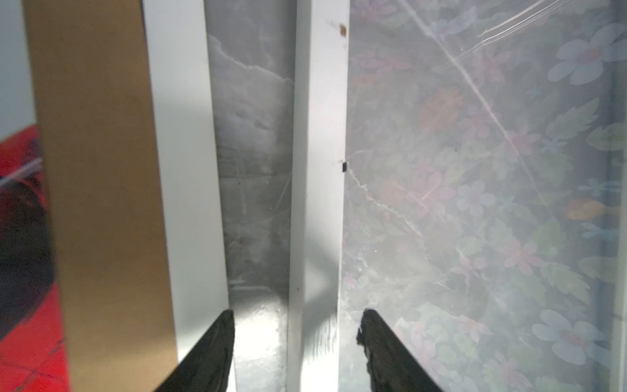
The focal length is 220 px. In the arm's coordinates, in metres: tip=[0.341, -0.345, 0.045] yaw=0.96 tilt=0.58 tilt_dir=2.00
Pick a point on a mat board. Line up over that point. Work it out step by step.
Mat board: pixel (183, 170)
Where the gripper would land: (285, 301)
Offset right in the image ≈ -0.050 m
Offset up in the image ≈ 0.064 m
Image right, in the arm's axes = (cos(yaw), sin(yaw)) = (cos(0.96), sin(0.96)) = (0.574, 0.819)
Image up, in the arm's axes = (-sin(yaw), cos(yaw)) = (-0.819, 0.574)
Move = offset right × image right + offset up × image up = -0.050 × (0.574, 0.819) + 0.064 × (-0.819, 0.574) = (-0.081, -0.004) m
Target = tip + move = (0.341, -0.345) + (-0.081, -0.004) = (0.260, -0.349) m
Distance to move = √((-0.081)² + (-0.004)²) = 0.081 m
Lined up already (within 0.02 m)? 0.081 ≥ 0.02, so no
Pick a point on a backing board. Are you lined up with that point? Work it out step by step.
Backing board: pixel (98, 170)
Where the gripper would land: (285, 301)
Offset right in the image ≈ -0.083 m
Offset up in the image ≈ 0.063 m
Image right, in the arm's axes = (cos(yaw), sin(yaw)) = (cos(0.96), sin(0.96)) = (0.574, 0.819)
Image up, in the arm's axes = (-sin(yaw), cos(yaw)) = (-0.819, 0.574)
Move = offset right × image right + offset up × image up = -0.083 × (0.574, 0.819) + 0.063 × (-0.819, 0.574) = (-0.099, -0.032) m
Target = tip + move = (0.341, -0.345) + (-0.099, -0.032) = (0.242, -0.377) m
Distance to move = √((-0.099)² + (-0.032)²) = 0.104 m
Lined up (within 0.02 m)? 0.104 ≥ 0.02, so no
